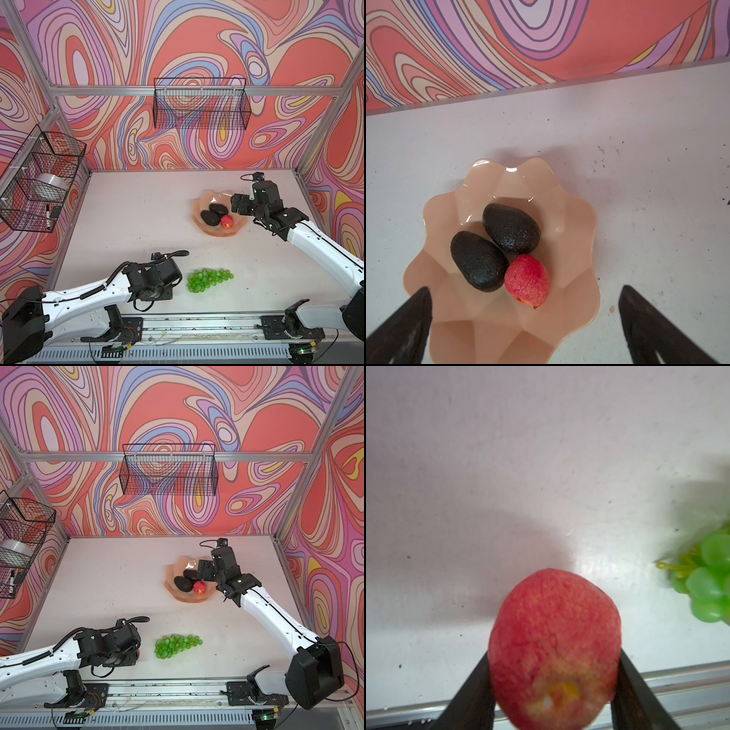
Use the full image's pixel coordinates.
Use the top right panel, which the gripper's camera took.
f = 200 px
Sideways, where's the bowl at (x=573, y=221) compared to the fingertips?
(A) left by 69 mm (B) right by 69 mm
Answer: B
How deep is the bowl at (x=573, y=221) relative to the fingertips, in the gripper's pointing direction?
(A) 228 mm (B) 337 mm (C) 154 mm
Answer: C
